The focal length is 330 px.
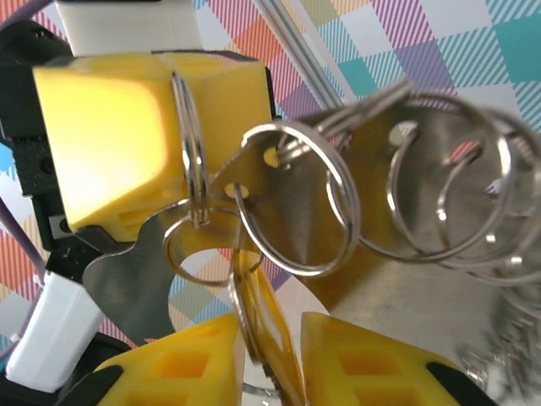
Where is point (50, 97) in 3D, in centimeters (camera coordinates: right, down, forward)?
(-4.2, -2.0, 6.3)

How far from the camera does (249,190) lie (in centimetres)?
6.5

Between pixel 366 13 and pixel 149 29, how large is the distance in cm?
55.2

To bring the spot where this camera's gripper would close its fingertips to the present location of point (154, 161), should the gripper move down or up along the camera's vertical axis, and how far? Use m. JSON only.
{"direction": "up", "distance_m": 0.042}

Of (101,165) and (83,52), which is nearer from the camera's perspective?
(101,165)

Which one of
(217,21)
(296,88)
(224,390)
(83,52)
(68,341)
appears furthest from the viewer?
(296,88)

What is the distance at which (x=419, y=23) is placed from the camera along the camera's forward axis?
0.496 meters

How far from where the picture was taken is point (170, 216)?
2.70 inches

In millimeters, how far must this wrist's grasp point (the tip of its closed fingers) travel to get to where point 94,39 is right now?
117

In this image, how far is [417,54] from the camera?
54.2 centimetres

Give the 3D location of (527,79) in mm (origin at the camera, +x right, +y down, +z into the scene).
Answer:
(345, -164, 436)

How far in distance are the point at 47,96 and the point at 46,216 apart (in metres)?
0.076

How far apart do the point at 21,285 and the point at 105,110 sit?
2.637 ft

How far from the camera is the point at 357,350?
0.070m

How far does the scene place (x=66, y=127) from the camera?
6.3cm

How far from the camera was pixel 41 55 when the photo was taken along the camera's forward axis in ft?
0.567

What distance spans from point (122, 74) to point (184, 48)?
0.271 ft

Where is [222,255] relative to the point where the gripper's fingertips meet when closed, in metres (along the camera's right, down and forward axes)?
(-0.111, 0.095, 0.743)

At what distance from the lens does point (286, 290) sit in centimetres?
82.6

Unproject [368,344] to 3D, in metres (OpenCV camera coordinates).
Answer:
(0.022, 0.030, 0.071)

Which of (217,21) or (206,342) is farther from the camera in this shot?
(217,21)

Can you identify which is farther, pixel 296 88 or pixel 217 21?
pixel 296 88

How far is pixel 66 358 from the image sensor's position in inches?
12.13

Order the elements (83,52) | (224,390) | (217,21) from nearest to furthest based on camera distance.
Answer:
(224,390) < (83,52) < (217,21)

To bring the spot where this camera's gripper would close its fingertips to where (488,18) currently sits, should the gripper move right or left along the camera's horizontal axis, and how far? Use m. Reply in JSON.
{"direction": "right", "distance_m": 0.279}

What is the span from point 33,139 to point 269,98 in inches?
3.42
